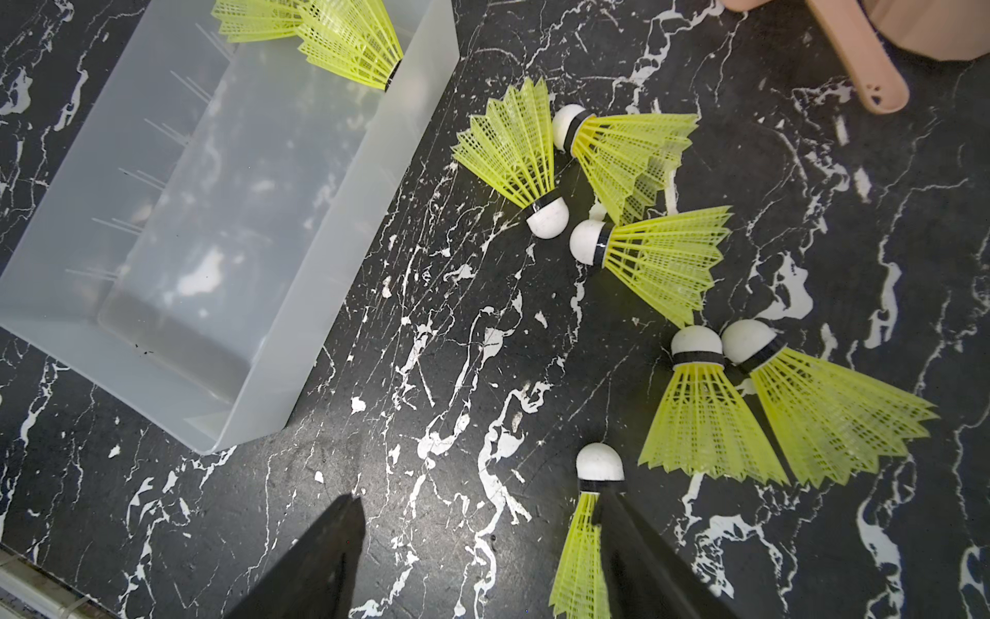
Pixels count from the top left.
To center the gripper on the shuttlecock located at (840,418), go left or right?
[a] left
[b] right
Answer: b
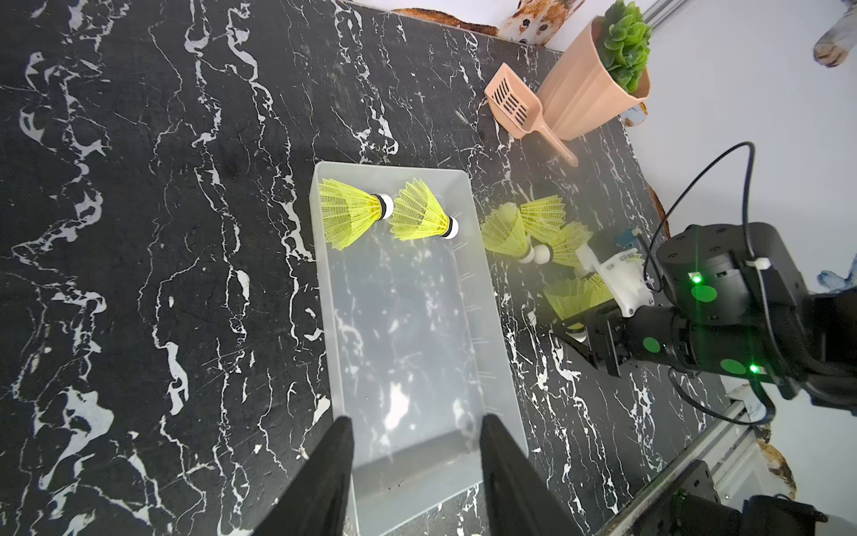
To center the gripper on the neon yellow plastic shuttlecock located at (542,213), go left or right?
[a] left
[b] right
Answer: b
